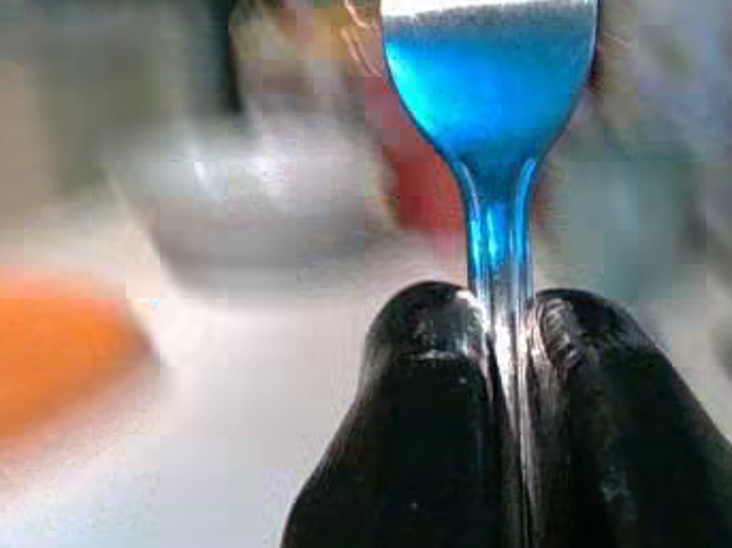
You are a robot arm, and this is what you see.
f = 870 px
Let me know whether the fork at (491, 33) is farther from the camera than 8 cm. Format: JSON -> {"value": true}
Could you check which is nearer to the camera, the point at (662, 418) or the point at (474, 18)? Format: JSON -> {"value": "point at (662, 418)"}
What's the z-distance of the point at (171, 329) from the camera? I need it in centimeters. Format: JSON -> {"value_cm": 44.9}
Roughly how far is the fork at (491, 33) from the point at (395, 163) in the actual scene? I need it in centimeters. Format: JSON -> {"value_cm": 42.3}
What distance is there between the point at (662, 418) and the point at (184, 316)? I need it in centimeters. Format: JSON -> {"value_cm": 41.4}
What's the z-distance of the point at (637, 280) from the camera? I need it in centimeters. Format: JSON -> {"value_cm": 42.5}
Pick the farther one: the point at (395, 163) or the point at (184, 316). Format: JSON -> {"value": "point at (395, 163)"}
